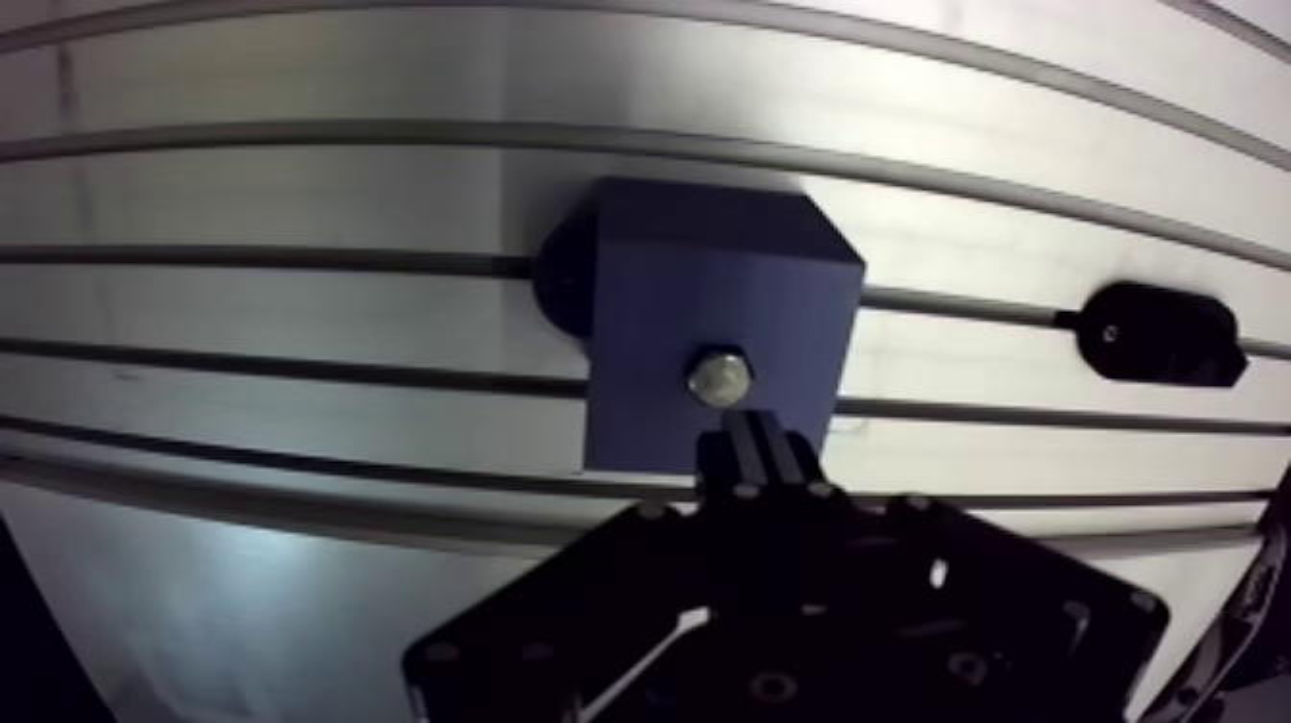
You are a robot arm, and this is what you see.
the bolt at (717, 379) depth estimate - 21cm
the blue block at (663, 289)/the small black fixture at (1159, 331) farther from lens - The small black fixture
